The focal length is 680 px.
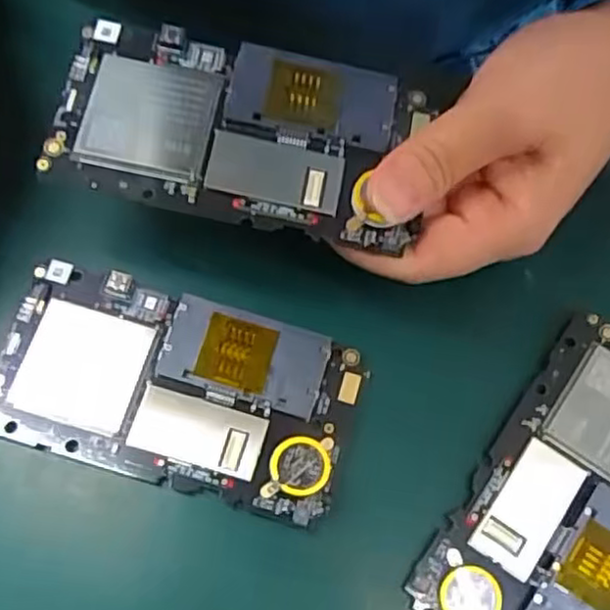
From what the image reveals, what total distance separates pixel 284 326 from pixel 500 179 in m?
0.087

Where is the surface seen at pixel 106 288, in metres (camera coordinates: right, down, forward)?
(-0.072, -0.005, 0.250)

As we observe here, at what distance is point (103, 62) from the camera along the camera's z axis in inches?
9.57

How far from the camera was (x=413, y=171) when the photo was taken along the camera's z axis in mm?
221

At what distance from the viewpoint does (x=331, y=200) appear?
232 mm

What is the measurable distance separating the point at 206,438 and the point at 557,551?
124 mm

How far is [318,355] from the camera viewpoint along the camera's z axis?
244 millimetres

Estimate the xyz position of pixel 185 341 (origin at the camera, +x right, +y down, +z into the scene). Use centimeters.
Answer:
(-4.2, 1.4, 24.2)

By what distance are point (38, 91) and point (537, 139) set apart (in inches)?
8.02

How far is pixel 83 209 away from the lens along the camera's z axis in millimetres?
277

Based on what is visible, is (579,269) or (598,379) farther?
(579,269)

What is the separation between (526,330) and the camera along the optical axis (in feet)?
0.860

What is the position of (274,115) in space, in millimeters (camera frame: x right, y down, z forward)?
(-10, -63, 239)

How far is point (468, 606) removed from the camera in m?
0.213

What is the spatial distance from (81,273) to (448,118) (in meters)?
0.139

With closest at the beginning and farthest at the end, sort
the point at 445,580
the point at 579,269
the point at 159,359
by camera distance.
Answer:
the point at 445,580, the point at 159,359, the point at 579,269

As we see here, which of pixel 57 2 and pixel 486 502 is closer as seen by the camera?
pixel 486 502

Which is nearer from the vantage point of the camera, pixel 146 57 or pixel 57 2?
pixel 146 57

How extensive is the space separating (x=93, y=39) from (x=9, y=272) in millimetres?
91

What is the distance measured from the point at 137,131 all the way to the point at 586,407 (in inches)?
7.14

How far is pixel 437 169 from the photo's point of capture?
22.1cm

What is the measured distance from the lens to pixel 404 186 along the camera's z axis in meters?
0.222

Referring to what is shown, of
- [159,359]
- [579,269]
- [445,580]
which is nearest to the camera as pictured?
[445,580]
